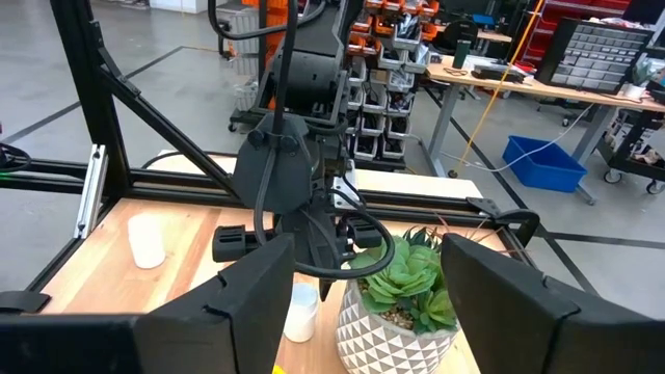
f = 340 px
depth check: the spot at pixel (173, 251) vs the spot at pixel (473, 103), which is farther
The spot at pixel (473, 103)
Given 0.8 meters, is the spot at pixel (339, 114) nearer the camera than that? (Y/N)
Y
Of the spot at pixel (496, 117) and the spot at pixel (383, 128), which sits deeper in the scene?
The spot at pixel (496, 117)
Need depth of the spot at pixel (581, 60) from the camera. I need it in m. A rough figure will do.
2.1 meters
need distance the spot at pixel (581, 60) to the spot at pixel (85, 230)
I need it in m. A rough figure will do.
2.7 meters
the camera and the spot at pixel (85, 230) more than 0.9 meters apart? (Y/N)
N
